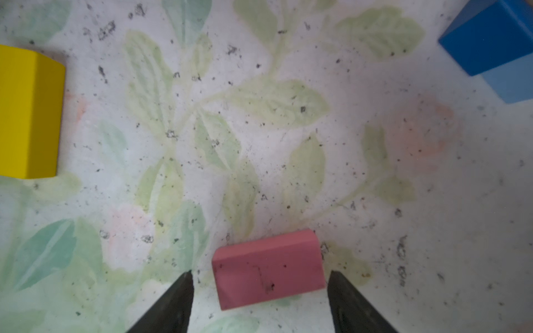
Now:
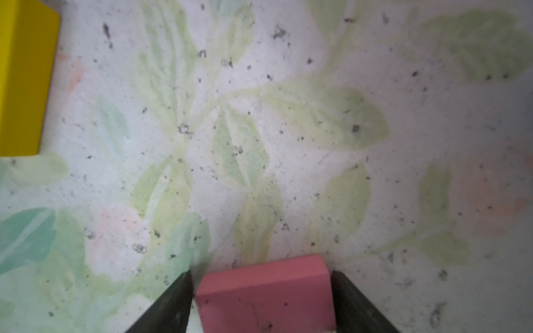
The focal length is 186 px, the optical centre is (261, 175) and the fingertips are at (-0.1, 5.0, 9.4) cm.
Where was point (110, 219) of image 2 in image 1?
[121, 218]
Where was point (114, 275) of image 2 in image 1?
[129, 266]
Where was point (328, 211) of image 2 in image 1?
[295, 178]
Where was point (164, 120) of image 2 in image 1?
[154, 130]
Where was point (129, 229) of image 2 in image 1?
[137, 224]
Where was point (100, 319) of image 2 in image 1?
[121, 309]
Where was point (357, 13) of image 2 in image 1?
[287, 25]
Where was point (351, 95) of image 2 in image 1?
[294, 84]
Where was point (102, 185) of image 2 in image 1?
[110, 191]
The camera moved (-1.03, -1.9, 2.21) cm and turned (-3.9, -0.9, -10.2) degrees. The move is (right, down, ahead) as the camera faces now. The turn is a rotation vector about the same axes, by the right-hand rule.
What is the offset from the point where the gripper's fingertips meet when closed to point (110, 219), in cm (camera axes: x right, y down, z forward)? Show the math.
Match in image 1: (121, 218)
Lens distortion: small
With the camera's turn undone = (121, 218) rotated by (3.9, 0.9, 10.2) degrees = (123, 180)
Parallax in y = 180 - 219 = -39 px
Pixels from centre = 180 - 175 = 5 px
Depth = (focal length * move down - pixels from centre * move ahead) / parallax = (186 * (-1.9) - 5 * 2.21) / (-39) = (-353.4 - 11.05) / (-39) = -364.45 / (-39) = 9.3 cm
Right of the camera: about -7.5 cm
Down from the camera: about 2.0 cm
From the fingertips = (right, down, depth) - fingertips = (-7.5, 2.0, 9.3) - (-0.1, 5.0, 9.4) = (-7.4, -3.0, -0.1) cm
Between the fingers? no
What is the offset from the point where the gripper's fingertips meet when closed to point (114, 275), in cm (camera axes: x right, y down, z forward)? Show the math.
Match in image 1: (129, 266)
Lens distortion: small
With the camera's turn undone = (129, 266) rotated by (3.9, 0.9, 10.2) degrees = (124, 227)
Parallax in y = 227 - 275 = -48 px
Pixels from centre = 227 - 175 = 52 px
Depth = (focal length * move down - pixels from centre * move ahead) / parallax = (186 * (-1.9) - 52 * 2.21) / (-48) = (-353.4 - 114.92) / (-48) = -468.32 / (-48) = 9.8 cm
Right of the camera: about -7.7 cm
Down from the camera: about 4.9 cm
From the fingertips = (right, down, depth) - fingertips = (-7.7, 4.9, 9.8) - (-0.1, 5.0, 9.4) = (-7.6, -0.1, 0.4) cm
Between the fingers? no
